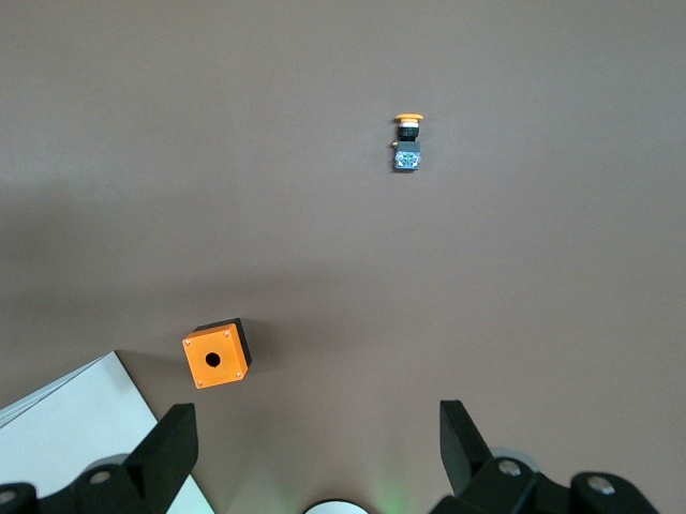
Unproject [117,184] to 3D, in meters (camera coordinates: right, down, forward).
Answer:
(-0.346, -0.112, 0.625)

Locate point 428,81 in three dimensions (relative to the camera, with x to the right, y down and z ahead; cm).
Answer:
(12.0, -25.7, 60.0)

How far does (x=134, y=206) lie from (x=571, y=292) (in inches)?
27.25

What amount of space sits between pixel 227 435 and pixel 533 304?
541mm

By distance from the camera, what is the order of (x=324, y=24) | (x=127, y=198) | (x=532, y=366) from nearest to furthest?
(x=324, y=24) < (x=127, y=198) < (x=532, y=366)

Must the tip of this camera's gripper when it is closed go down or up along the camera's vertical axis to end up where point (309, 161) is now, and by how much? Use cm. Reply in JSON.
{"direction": "up", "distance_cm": 20.5}

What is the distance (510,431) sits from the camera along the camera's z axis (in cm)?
68.6

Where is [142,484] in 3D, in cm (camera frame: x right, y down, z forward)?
(-5.6, 6.2, 11.3)

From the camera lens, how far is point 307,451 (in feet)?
2.267

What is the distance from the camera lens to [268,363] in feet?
2.188

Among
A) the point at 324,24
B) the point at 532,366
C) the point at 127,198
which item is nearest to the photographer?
the point at 324,24

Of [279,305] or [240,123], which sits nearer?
[240,123]

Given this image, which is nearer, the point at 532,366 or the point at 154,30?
the point at 154,30

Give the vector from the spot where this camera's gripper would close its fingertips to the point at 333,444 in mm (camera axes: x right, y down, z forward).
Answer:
(-8, 251, 526)

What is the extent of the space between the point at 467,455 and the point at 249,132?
0.581 m

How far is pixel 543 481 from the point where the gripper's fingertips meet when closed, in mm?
85

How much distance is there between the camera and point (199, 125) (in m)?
0.612

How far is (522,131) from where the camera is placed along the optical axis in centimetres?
61.2

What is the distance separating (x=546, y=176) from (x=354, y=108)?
1.002 ft

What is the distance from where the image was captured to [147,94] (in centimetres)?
60.4

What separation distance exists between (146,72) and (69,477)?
0.539 meters

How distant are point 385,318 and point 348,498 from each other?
1.067ft

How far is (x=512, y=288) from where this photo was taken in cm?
64.9

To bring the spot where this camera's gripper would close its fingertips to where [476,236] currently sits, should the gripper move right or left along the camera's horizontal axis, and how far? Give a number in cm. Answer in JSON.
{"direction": "right", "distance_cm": 21.2}

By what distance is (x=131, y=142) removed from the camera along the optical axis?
2.019 feet

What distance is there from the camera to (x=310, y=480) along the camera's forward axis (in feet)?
2.295

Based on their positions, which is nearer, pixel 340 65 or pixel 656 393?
pixel 340 65
